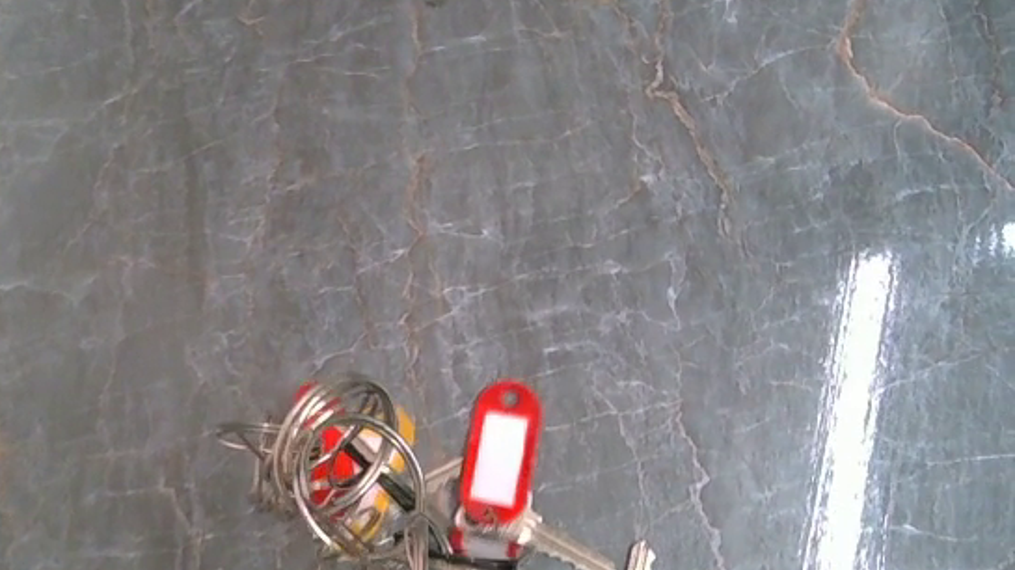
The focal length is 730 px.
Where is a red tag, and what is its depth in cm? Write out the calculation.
Pixel: (507, 414)
Opposite edges: (489, 522), (512, 382)
Size in the image = sqrt((512 - 489)^2 + (522 - 382)^2) = 142 px
Physical size: about 4.7 cm
Distance from the camera = focal length * physical size / size in the image = 730 * 4.7 / 142 = 24.2 cm
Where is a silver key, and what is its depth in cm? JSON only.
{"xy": [527, 531], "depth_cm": 23.8}
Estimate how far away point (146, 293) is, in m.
0.275
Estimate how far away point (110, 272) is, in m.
0.279
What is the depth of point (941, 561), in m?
0.221
